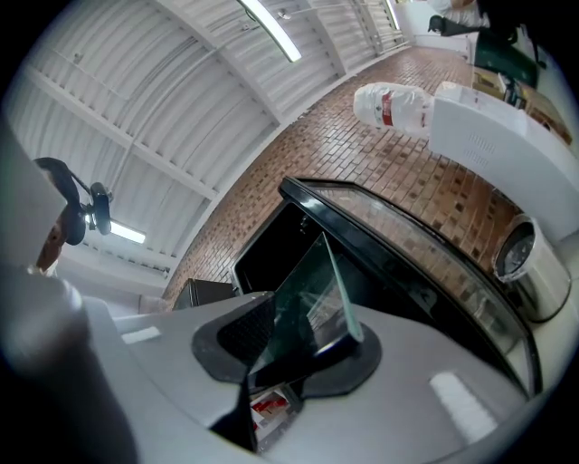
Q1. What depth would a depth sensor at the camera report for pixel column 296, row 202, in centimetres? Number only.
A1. 39.6

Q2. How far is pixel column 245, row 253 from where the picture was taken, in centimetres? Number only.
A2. 45.4

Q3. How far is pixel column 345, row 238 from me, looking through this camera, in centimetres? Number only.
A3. 25.0

